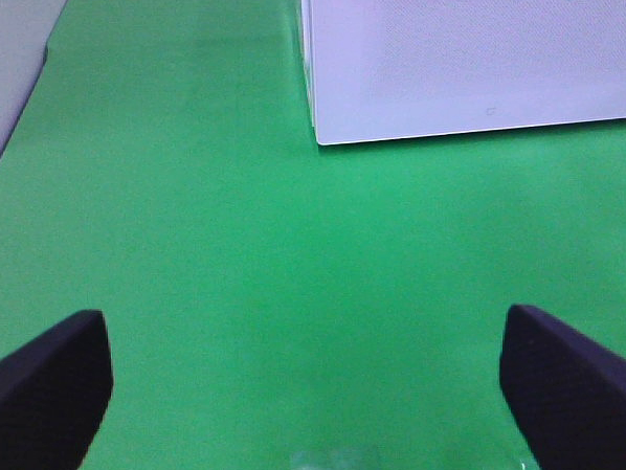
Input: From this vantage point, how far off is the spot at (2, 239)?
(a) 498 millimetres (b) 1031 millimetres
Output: (a) 498 millimetres
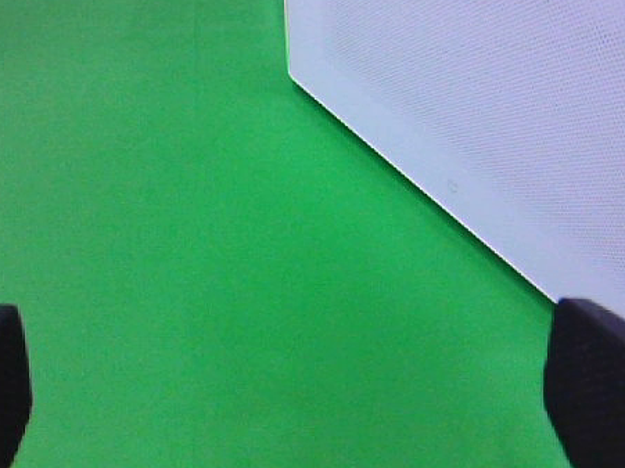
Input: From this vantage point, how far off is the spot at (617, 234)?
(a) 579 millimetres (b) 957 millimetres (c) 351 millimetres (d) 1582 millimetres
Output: (c) 351 millimetres
